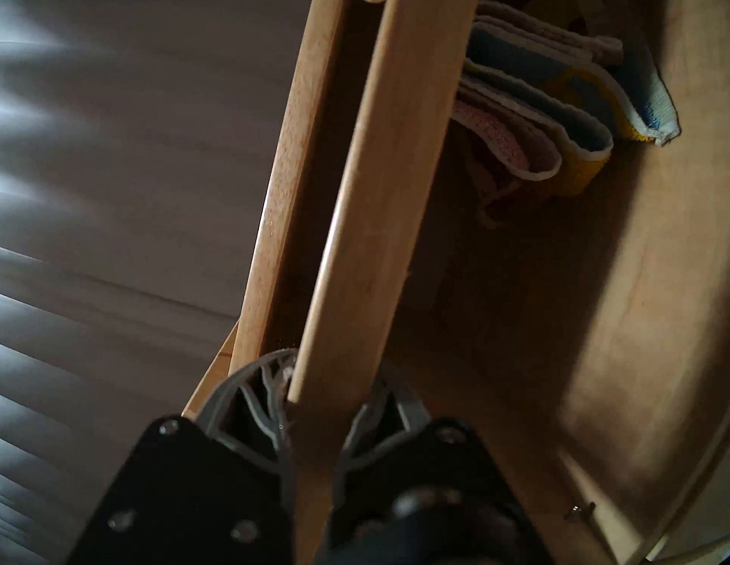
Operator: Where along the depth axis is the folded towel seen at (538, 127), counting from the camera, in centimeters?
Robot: Approximately 22 cm.
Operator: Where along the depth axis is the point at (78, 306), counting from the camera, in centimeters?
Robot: Approximately 102 cm.
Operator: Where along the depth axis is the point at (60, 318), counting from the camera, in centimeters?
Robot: Approximately 103 cm.
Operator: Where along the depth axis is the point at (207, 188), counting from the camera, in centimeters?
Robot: Approximately 97 cm.
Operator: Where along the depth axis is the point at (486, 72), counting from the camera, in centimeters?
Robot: Approximately 22 cm.
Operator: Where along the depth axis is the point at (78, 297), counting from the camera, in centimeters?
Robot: Approximately 102 cm.
